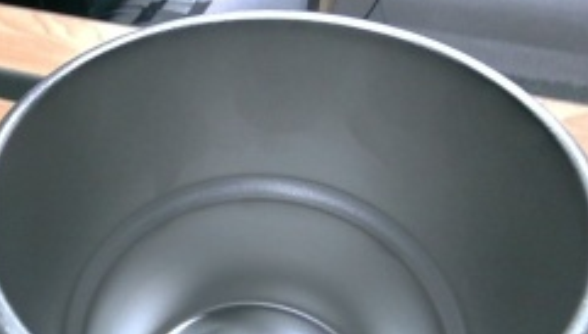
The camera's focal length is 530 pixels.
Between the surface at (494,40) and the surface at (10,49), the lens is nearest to the surface at (10,49).
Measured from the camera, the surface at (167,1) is 1.69 metres away.
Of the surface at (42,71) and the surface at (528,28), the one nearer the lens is the surface at (42,71).
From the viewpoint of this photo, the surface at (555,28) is 1.79 metres away.
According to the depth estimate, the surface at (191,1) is 1.70 metres from the camera.
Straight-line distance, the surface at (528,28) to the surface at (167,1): 1.14 metres.
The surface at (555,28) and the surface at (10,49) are 1.80 metres apart.
